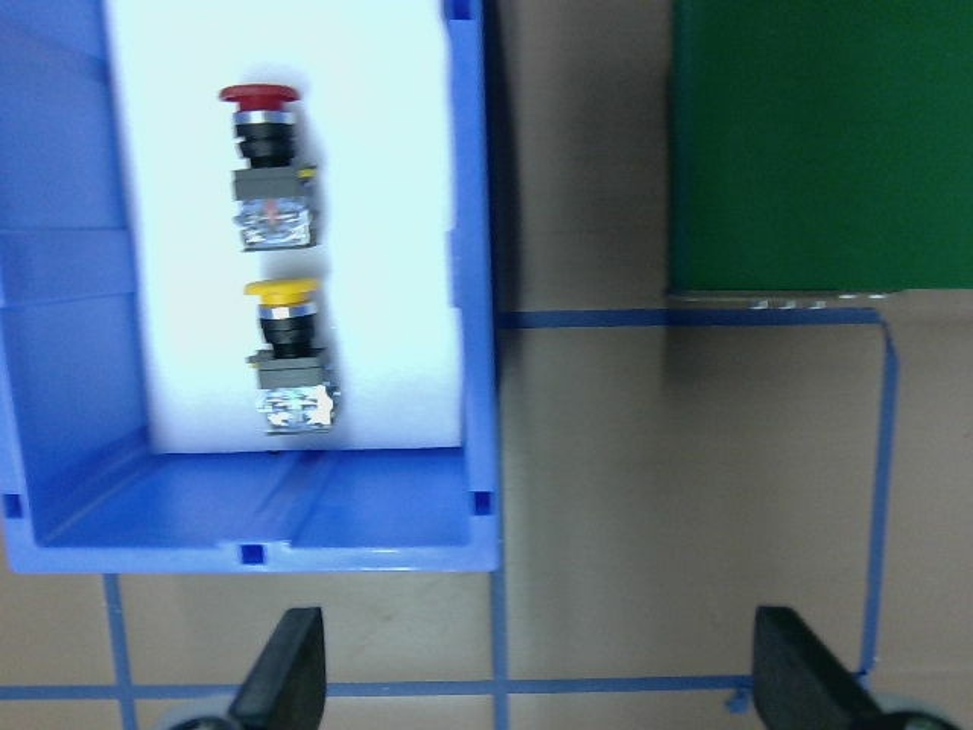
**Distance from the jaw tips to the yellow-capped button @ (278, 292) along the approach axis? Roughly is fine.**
About 20 centimetres

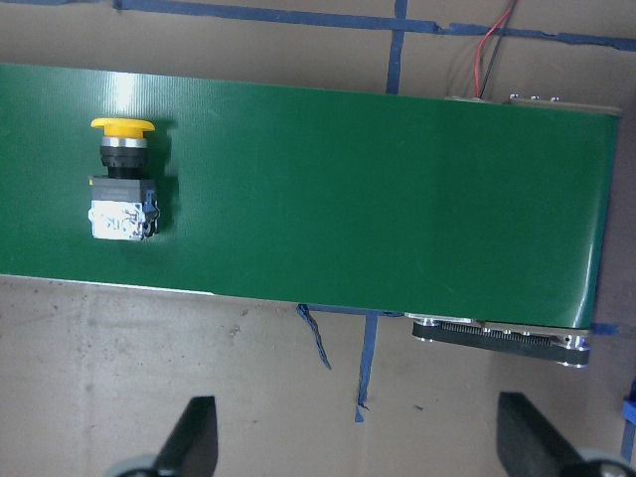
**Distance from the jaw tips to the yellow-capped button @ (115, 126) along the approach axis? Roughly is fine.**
About 16 centimetres

